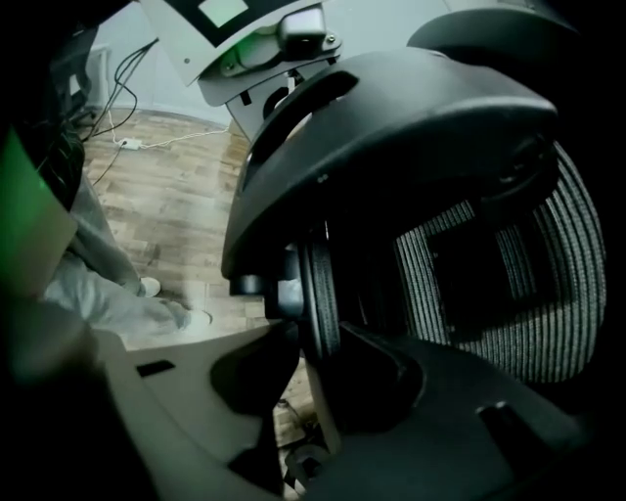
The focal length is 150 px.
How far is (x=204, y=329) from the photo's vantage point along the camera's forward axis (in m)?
0.705

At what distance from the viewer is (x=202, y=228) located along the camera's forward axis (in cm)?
90.1

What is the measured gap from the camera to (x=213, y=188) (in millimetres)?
1037

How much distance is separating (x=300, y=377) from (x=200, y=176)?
1.789 m

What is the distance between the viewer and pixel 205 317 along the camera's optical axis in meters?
0.736

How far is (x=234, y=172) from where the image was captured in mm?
1195

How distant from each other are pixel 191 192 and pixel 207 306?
876 mm

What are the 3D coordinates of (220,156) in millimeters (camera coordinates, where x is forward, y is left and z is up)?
(1161, 932, 920)

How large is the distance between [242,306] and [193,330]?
0.341m

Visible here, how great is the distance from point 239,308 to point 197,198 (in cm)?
89.4

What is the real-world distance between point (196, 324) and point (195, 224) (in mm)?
670

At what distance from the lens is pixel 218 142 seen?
1.191m

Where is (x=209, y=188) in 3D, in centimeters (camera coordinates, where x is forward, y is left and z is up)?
(101.7, 87.2, 50.7)

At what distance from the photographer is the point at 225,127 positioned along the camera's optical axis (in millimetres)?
1268

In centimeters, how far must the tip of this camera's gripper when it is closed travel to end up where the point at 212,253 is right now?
105.0

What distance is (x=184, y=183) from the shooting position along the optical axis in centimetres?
89.9

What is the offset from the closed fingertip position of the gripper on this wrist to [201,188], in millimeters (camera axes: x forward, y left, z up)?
(870, 915, 551)

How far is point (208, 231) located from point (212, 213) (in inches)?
6.00

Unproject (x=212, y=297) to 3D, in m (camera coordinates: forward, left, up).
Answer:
(0.802, 0.650, -0.306)

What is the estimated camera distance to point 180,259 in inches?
29.72
